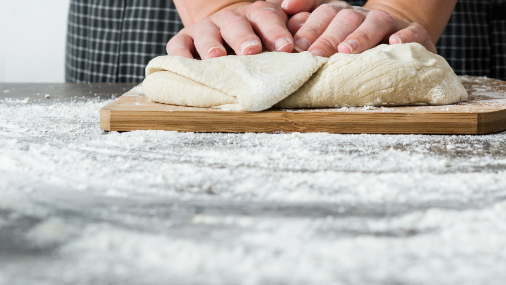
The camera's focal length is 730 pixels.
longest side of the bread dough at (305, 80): 24.0 cm.
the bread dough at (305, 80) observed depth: 55.4 cm.
